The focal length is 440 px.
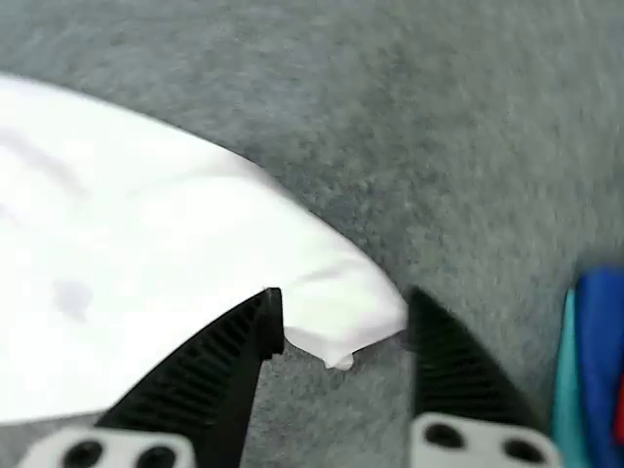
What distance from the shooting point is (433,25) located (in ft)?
1.04

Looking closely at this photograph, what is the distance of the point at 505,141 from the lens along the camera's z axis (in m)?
0.32

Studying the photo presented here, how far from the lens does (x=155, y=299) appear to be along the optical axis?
28.2 cm

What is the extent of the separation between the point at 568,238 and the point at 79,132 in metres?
0.34

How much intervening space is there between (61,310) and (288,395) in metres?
0.16

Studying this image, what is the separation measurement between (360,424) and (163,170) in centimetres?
21.3

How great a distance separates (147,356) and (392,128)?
0.22 metres

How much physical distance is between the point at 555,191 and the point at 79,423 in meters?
0.36

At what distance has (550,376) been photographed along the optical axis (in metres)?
0.32

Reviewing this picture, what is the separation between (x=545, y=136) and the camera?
323 mm

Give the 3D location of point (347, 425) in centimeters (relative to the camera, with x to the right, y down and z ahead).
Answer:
(3.1, 13.3, 30.1)

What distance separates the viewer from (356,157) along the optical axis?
0.31m

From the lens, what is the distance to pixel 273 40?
0.30 m

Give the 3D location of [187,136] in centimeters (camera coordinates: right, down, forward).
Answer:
(-7.3, -5.9, 28.5)

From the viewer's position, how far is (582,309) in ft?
1.02

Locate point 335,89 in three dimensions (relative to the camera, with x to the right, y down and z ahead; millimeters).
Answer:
(24, -96, 307)

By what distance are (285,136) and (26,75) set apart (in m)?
0.17

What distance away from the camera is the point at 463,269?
31.2 centimetres
